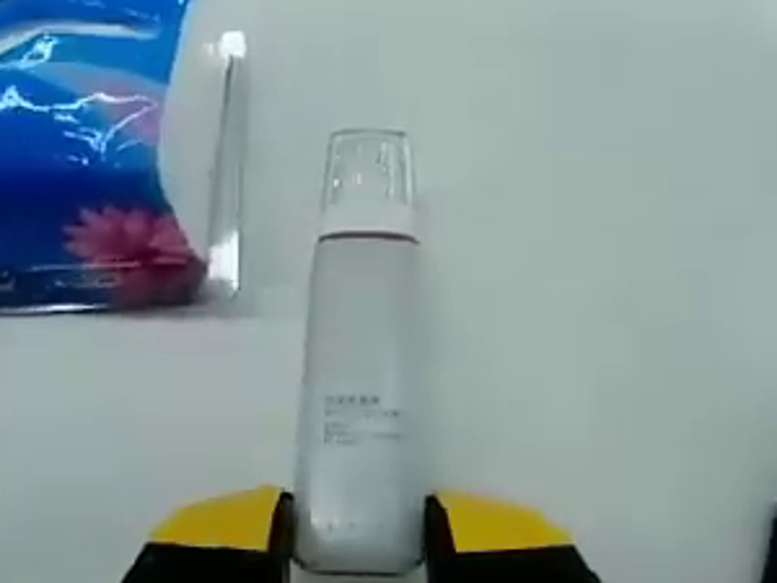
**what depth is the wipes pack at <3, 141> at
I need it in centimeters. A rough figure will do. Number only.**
12

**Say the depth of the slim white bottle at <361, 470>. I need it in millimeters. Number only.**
110

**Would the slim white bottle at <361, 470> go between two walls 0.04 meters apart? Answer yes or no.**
yes

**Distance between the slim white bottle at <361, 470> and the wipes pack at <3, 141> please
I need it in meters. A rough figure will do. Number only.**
0.12

